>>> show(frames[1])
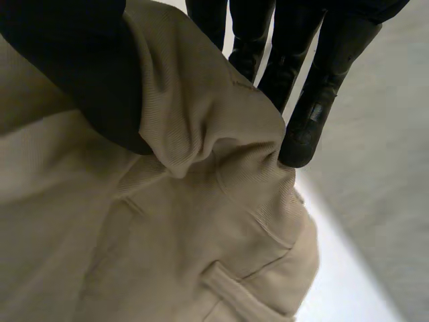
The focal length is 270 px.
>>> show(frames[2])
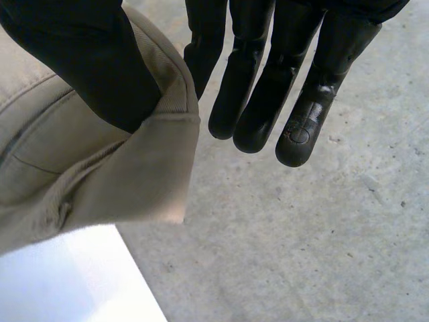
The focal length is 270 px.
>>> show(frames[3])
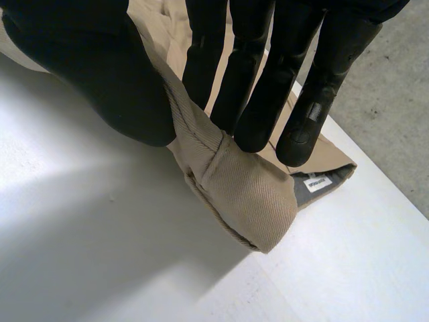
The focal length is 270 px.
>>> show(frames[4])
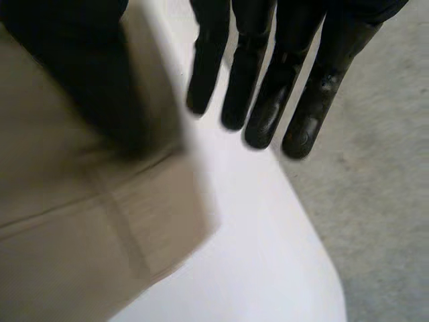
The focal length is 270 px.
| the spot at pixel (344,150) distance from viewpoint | 49 centimetres |
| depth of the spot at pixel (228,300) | 22 centimetres |
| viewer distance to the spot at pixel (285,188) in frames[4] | 50 centimetres |
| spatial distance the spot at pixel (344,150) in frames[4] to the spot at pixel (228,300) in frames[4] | 38 centimetres |
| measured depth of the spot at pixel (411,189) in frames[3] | 60 centimetres |
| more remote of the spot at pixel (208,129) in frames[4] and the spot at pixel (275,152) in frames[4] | the spot at pixel (275,152) in frames[4] |
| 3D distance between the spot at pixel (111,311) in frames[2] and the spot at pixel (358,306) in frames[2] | 51 centimetres |
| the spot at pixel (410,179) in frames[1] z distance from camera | 54 centimetres |
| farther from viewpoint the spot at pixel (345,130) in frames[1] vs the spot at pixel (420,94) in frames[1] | the spot at pixel (345,130) in frames[1] |
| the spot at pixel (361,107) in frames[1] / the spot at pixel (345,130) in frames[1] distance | 7 centimetres |
